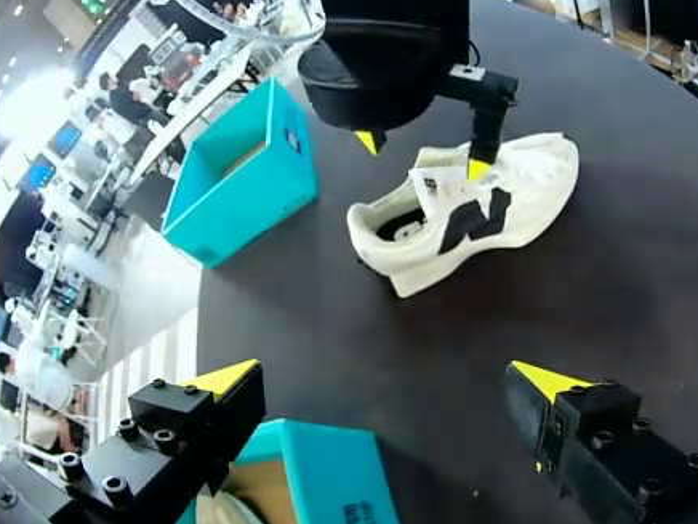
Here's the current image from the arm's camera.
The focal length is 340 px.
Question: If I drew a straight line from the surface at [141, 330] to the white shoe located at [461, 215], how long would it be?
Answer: About 3.047 m

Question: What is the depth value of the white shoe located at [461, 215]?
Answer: About 0.327 m

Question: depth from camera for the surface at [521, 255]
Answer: About 0.348 m

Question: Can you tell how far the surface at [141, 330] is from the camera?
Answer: About 2.559 m

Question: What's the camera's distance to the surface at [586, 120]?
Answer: About 0.367 m

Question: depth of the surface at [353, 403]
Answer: About 0.379 m

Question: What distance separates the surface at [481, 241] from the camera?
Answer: About 0.350 m

